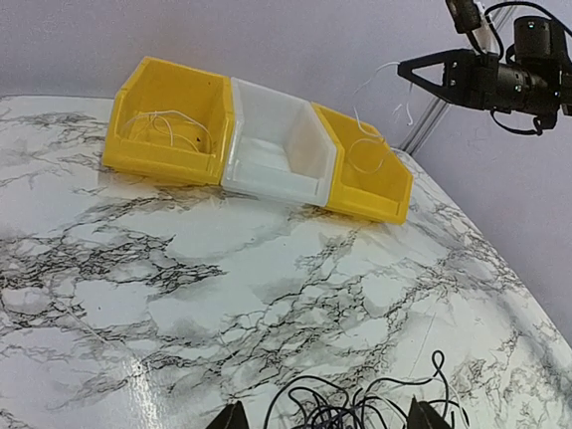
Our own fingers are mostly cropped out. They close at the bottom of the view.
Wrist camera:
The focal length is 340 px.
Input: Okay so which is closer to the fingers, the white plastic bin near <282, 158> or the yellow bin near <160, 154>?
Output: the yellow bin
